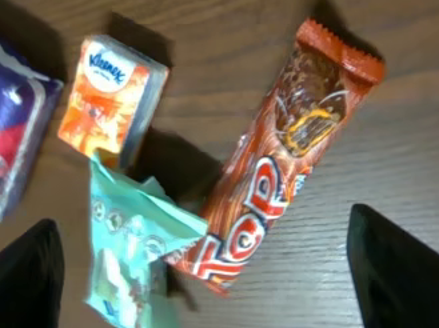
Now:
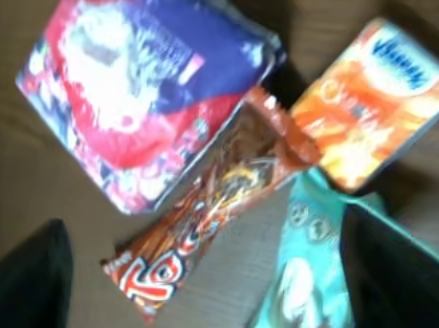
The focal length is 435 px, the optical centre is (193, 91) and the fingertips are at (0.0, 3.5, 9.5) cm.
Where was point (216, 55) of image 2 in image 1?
out of view
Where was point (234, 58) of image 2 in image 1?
[1, 100]
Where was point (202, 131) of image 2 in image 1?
out of view
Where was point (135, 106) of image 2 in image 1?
out of view
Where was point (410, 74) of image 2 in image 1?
[114, 73]
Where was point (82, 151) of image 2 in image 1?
out of view
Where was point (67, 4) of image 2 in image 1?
out of view
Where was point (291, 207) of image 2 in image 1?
[93, 204]
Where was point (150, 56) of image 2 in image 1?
out of view
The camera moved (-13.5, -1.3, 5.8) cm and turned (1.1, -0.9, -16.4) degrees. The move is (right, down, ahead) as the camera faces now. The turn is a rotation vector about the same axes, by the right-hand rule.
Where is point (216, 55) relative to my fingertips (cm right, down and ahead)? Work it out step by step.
Match in image 1: out of view, so can't triangulate
Depth by eye ≈ 21.8 cm
Right of the camera = (x − centre x) × depth ÷ focal length = (216 − 193) × 21.8 ÷ 435 = 1.2 cm
Down from the camera = (y − centre y) × depth ÷ focal length = (55 − 91) × 21.8 ÷ 435 = -1.8 cm
Offset = (right, down, depth) − fingertips = (1.2, -1.8, 21.8) − (0.0, 3.5, 9.5) = (1.2, -5.3, 12.3) cm
Would closing now pinch that exact spot? no
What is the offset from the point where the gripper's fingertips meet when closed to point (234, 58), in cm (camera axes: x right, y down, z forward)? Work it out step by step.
Match in image 1: (1, 100)
Lens distortion: small
Without the rotation = (1, 100) rotated by (-1.1, 0.9, 16.4) degrees = (13, 55)
Disparity in x = 13 − 234 = -221 px
Pixels from centre = 13 − 193 = -180 px
Depth = (focal length × move right − pixels from centre × move ahead) ÷ disparity = (435 × (-13.5) − (-180) × 5.8) ÷ (-221) = (-5872.5 − (-1044)) ÷ (-221) = -4828.5 ÷ (-221) = 21.8 cm
Right of the camera = (x − centre x) × depth ÷ focal length = (234 − 193) × 21.8 ÷ 435 = 2.1 cm
Down from the camera = (y − centre y) × depth ÷ focal length = (58 − 91) × 21.8 ÷ 435 = -1.7 cm
Offset = (right, down, depth) − fingertips = (2.1, -1.7, 21.8) − (0.0, 3.5, 9.5) = (2.1, -5.2, 12.3) cm
Would closing now pinch that exact spot? no
